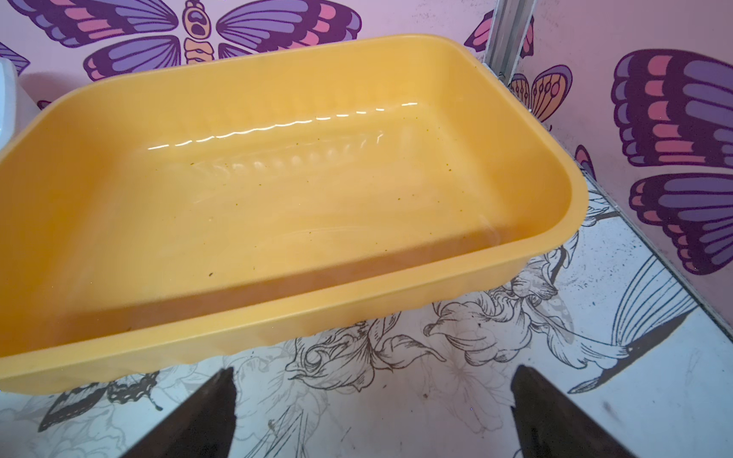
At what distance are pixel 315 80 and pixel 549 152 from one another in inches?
8.78

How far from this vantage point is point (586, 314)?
180mm

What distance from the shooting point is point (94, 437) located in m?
0.162

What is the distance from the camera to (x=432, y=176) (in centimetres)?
25.9

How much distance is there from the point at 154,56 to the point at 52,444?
0.380m

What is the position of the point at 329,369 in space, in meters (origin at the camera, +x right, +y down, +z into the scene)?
(-0.022, 0.078, 0.174)

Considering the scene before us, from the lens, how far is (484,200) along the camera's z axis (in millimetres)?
235

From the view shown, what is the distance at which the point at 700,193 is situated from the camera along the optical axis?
8.41 inches

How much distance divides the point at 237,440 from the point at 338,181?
0.603 ft

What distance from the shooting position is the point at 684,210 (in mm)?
227

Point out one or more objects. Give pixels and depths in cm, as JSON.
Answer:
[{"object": "yellow tray", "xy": [259, 201], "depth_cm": 25.3}]

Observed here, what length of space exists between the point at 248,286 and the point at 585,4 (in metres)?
0.403

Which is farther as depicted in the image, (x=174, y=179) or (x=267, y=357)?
(x=174, y=179)

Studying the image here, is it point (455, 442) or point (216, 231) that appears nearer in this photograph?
point (455, 442)

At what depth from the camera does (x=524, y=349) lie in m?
0.172

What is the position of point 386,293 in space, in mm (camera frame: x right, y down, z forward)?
(9, 26, 123)

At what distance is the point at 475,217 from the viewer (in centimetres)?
22.8

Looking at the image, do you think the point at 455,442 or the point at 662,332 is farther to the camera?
the point at 662,332
